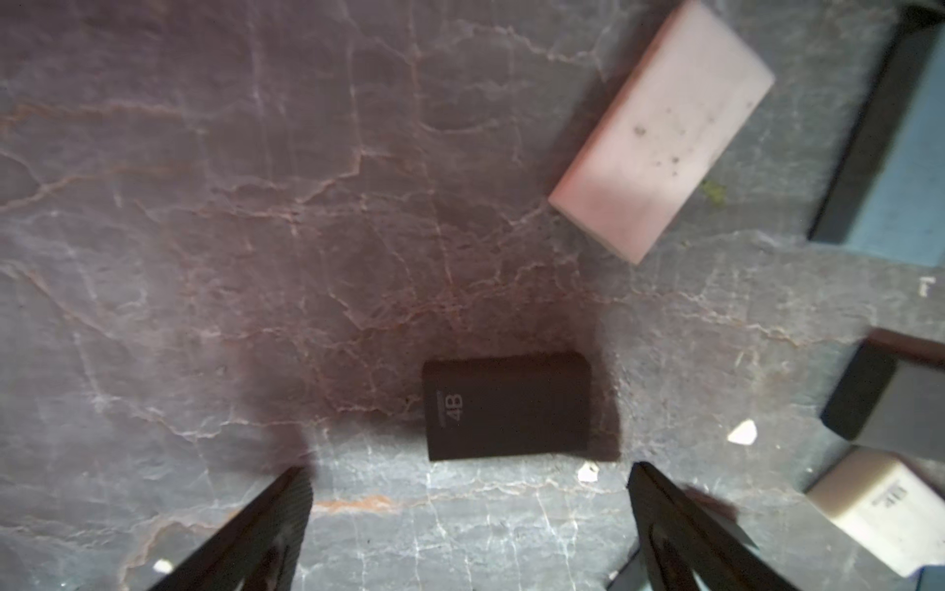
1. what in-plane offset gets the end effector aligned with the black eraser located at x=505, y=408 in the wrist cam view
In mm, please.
9 millimeters to the right; 24 millimeters up
